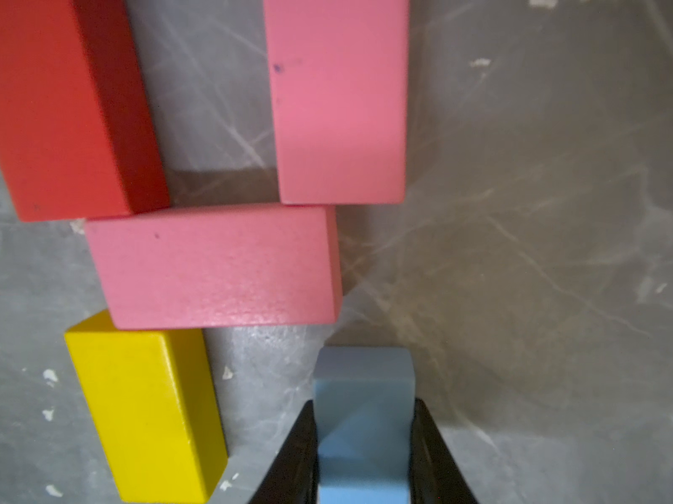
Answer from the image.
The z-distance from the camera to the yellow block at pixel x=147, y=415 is 4 inches.
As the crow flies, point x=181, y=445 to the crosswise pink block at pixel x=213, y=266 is 2 inches.
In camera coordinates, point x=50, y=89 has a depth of 3 inches.
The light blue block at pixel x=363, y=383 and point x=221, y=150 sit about 3 inches from each other.
